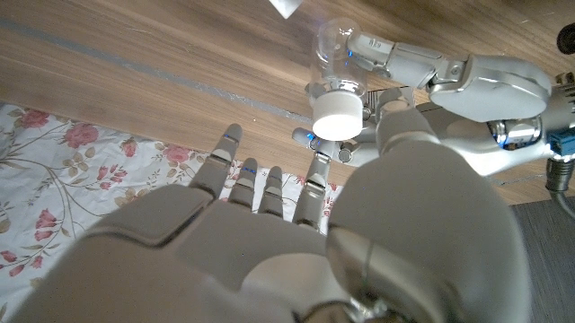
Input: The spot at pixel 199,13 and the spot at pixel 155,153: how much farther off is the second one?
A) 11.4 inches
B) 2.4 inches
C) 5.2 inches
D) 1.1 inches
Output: A)
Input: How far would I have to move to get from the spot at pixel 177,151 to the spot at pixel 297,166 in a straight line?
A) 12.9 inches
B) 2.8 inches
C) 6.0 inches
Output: A)
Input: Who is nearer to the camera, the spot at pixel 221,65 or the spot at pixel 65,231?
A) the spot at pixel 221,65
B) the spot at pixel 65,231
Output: A)
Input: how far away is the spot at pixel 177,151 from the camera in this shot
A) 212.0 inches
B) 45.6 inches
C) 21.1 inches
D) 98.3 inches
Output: C)
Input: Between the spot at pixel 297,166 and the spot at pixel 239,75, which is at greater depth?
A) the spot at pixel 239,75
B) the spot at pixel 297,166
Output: B)
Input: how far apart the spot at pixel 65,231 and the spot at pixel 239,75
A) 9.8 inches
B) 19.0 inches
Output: B)
